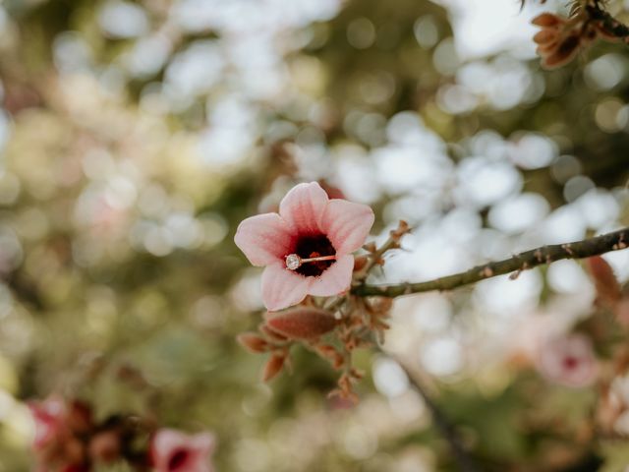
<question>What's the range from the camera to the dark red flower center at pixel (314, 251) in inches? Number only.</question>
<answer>16.8</answer>
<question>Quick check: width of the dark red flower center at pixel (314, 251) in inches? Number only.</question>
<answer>0.7</answer>
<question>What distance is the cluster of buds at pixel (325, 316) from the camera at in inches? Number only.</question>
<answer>16.3</answer>
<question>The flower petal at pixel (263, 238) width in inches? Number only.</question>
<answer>0.8</answer>
